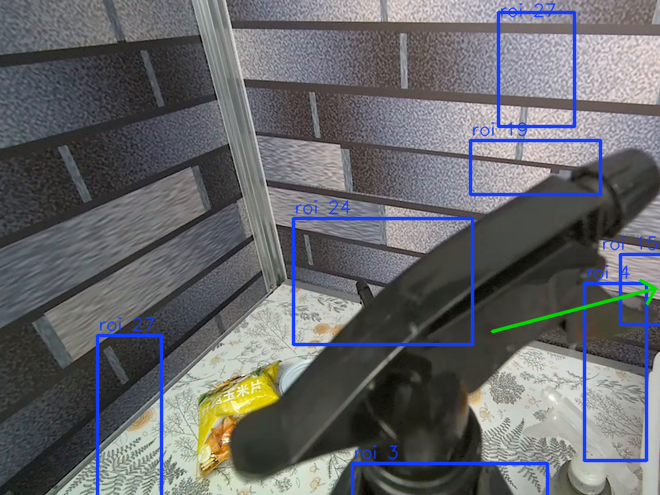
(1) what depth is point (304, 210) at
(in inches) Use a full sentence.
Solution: The distance between the camera and point (304, 210) comes out to 32.5 in.
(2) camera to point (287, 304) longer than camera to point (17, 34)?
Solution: Yes
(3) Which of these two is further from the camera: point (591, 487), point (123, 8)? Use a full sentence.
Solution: Between point (591, 487) and point (123, 8), the more distant from the lens is point (123, 8).
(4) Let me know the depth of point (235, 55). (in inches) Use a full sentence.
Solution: Point (235, 55) appears at a camera distance of 29.0 in.
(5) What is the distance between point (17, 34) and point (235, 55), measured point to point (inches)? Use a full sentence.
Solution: Point (235, 55) lies at a distance from point (17, 34) of about 11.6 in.
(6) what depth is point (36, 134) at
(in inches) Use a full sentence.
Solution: Point (36, 134) has a depth from the camera of 21.7 in.
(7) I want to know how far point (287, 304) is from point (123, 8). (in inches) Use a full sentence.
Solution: The segment joining point (287, 304) and point (123, 8) has a length of 19.7 in.
